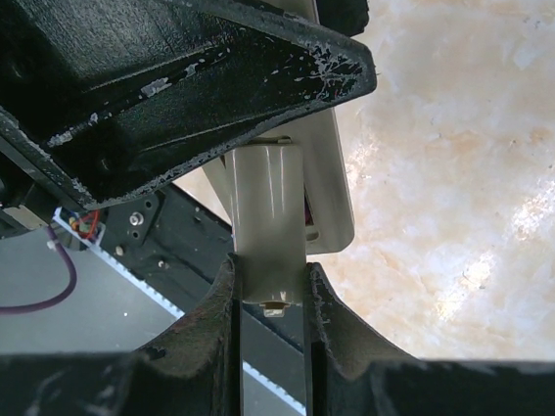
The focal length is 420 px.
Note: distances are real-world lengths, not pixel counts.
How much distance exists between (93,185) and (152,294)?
0.374 metres

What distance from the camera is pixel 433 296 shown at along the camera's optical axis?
1.150ft

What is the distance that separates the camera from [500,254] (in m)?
0.320

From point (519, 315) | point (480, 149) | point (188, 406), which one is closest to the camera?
point (188, 406)

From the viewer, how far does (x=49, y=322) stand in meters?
0.542

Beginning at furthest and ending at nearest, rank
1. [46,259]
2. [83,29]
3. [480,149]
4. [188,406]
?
[46,259] > [480,149] > [83,29] > [188,406]

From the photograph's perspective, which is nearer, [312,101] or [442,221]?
[312,101]

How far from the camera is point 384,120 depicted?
1.061ft

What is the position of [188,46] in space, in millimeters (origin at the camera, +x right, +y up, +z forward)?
(-20, 36, 95)

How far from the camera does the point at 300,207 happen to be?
0.131 m

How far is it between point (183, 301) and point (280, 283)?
33.2 cm

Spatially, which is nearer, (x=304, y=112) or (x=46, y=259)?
(x=304, y=112)

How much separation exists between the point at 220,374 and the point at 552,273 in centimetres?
33.5

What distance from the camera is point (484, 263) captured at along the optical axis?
327mm

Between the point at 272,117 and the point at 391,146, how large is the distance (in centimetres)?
23.8

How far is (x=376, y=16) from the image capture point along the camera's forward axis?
304mm

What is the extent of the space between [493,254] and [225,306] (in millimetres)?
287

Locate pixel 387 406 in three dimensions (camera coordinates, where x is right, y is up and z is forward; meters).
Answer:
(0.009, -0.017, 0.035)

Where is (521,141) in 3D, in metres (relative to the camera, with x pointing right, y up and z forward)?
(0.172, 0.047, 0.292)

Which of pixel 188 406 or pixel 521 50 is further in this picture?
pixel 521 50

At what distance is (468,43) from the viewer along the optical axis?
0.287m

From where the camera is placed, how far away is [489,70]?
28.7 centimetres

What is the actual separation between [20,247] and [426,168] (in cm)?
47.6
